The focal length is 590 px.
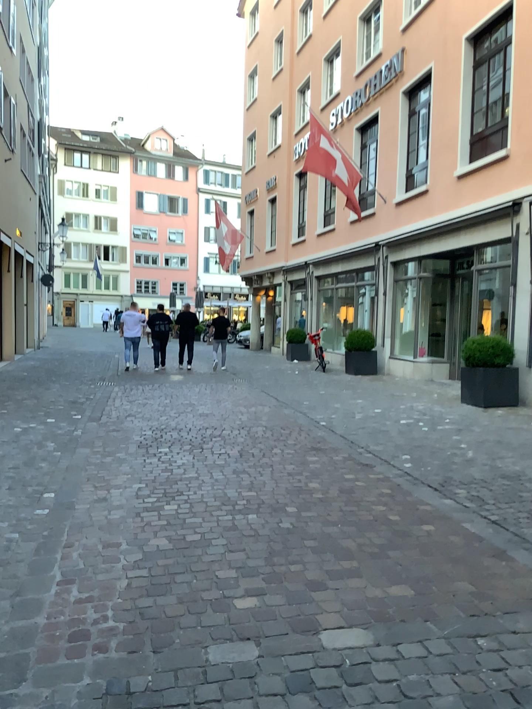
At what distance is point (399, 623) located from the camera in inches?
97.8

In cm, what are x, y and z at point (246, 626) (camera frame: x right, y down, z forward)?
(-8, 116, 246)

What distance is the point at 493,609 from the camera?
8.63 feet

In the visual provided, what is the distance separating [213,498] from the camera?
422 cm

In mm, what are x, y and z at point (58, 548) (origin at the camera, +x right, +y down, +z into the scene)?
(-1162, 1134, 3318)

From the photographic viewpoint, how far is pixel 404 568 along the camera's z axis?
10.0 ft

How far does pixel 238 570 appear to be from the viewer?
2988mm

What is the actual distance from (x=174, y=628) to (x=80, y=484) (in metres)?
2.34

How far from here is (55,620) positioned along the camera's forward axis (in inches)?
100

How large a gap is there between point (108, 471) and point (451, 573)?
9.75 feet

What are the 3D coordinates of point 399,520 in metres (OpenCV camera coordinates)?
(0.86, 1.12, 3.81)

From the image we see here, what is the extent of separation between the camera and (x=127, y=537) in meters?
3.45

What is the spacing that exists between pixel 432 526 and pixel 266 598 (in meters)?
1.47

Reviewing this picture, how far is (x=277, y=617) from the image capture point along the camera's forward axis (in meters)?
2.52

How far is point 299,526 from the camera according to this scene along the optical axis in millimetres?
3645
